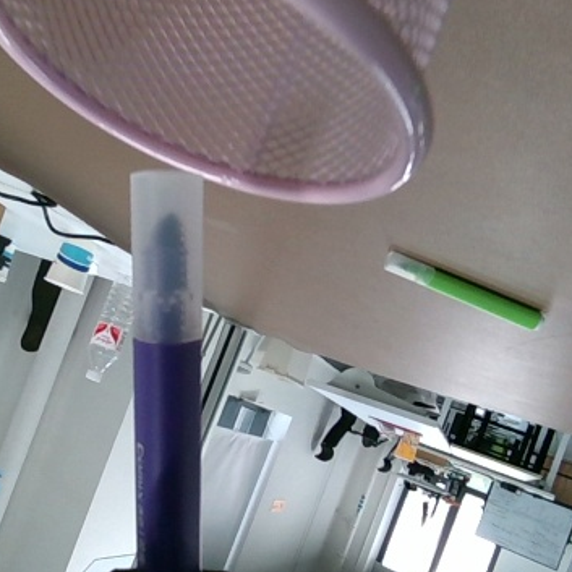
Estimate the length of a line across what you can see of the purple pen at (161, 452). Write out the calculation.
Real span ≈ 1.4 cm
Opposite edges: (136, 452), (200, 452)
Apparent span = 200 − 136 = 64 px
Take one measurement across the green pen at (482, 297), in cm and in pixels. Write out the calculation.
Real span ≈ 12.8 cm
Opposite edges: (386, 258), (540, 322)
Apparent span = √((540 − 386)² + (322 − 258)²) = 167 px
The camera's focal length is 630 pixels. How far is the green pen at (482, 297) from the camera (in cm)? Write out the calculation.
Distance from the camera = focal length × real span / apparent span = 630 × 12.8 / 167 = 48.3 cm
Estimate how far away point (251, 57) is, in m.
0.147
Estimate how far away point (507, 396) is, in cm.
89.7
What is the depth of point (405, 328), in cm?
71.5
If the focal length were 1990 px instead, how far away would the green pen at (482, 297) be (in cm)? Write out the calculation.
Distance from the camera = focal length × real span / apparent span = 1990 × 12.8 / 167 = 152.5 cm
